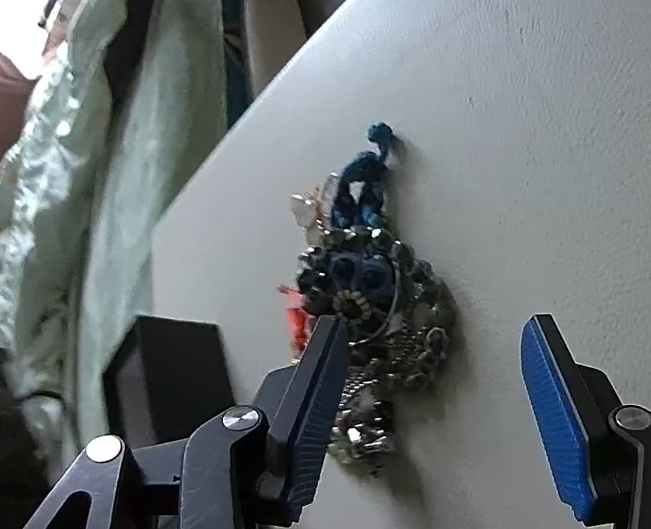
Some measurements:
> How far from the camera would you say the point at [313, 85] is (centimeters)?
Its depth is about 26.3 centimeters.
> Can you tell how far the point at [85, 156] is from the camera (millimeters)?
The camera is 696 millimeters from the point at [85, 156].
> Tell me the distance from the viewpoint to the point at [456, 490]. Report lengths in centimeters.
Depth: 15.9 centimeters.
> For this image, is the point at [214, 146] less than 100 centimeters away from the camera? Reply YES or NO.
YES.
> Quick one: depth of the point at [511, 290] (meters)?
The point at [511, 290] sits about 0.152 meters away.
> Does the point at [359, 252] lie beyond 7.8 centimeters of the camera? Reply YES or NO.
YES.
